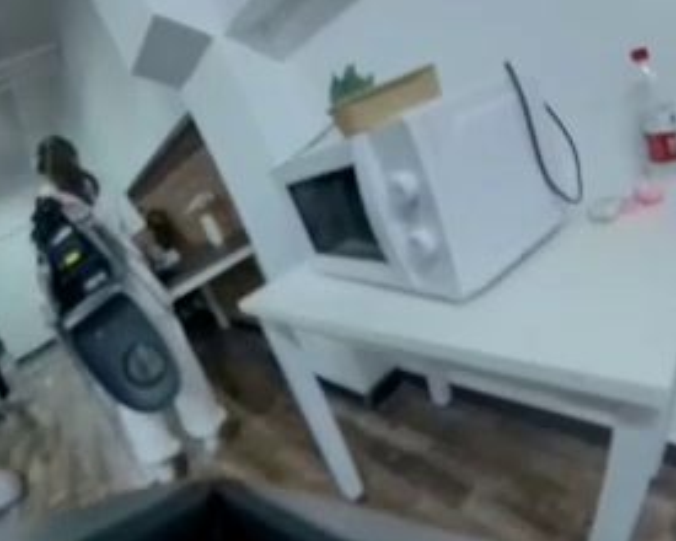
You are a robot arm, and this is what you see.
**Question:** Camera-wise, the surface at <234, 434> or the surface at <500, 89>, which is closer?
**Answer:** surface at <500, 89>

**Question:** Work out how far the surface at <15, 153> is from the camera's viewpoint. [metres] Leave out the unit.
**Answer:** 3.71

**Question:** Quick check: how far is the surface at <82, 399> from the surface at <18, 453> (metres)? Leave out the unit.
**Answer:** 0.66

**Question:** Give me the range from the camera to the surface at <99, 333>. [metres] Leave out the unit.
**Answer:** 1.04

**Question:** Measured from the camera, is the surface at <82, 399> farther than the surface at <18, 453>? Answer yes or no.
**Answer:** Yes

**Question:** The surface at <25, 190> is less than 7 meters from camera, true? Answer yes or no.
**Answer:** Yes

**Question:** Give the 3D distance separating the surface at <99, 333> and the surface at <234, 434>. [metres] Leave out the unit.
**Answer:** 0.79

